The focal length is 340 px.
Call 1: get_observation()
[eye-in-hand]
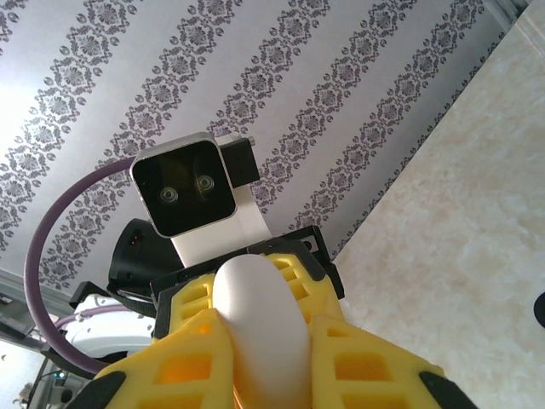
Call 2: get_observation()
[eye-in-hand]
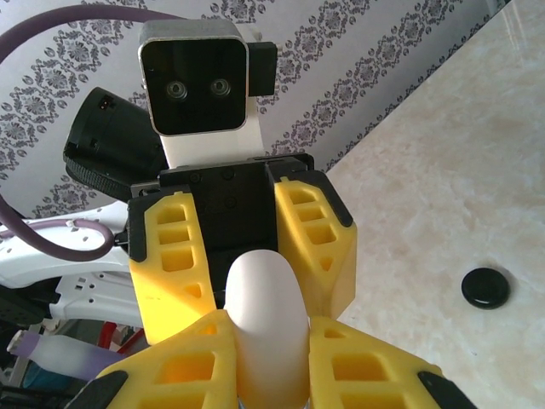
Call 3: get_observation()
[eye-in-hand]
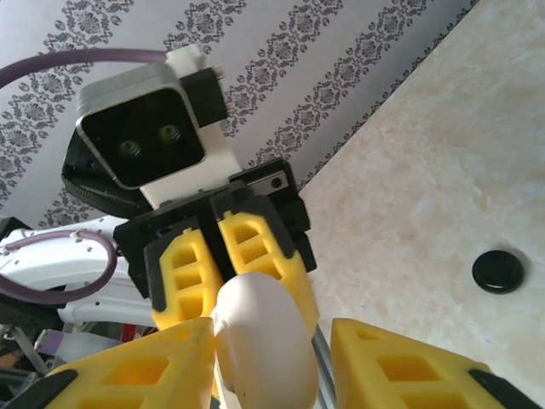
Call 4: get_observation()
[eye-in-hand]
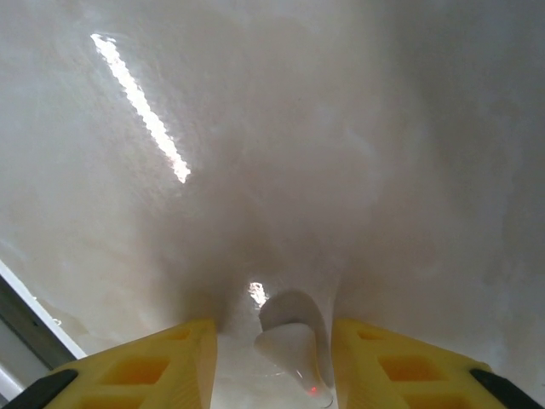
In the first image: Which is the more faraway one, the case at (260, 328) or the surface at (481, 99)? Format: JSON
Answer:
{"answer": "surface at (481, 99)"}
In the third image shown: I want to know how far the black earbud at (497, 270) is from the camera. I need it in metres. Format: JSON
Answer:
{"answer_m": 0.362}
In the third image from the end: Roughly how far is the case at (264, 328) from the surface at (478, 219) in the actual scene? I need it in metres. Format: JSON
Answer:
{"answer_m": 0.465}
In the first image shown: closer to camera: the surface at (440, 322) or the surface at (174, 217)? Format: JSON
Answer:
{"answer": "surface at (174, 217)"}
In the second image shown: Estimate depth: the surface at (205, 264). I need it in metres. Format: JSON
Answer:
{"answer_m": 0.114}
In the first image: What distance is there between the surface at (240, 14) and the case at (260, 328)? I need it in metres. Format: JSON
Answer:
{"answer_m": 0.646}
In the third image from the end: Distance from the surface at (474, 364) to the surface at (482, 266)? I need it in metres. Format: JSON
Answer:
{"answer_m": 0.116}
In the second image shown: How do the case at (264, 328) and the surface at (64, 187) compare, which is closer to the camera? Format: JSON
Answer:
{"answer": "case at (264, 328)"}
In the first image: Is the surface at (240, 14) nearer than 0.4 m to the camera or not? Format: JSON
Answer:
{"answer": false}
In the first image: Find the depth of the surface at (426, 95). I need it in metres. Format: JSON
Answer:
{"answer_m": 0.728}
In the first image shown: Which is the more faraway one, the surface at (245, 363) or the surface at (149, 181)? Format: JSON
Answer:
{"answer": "surface at (149, 181)"}
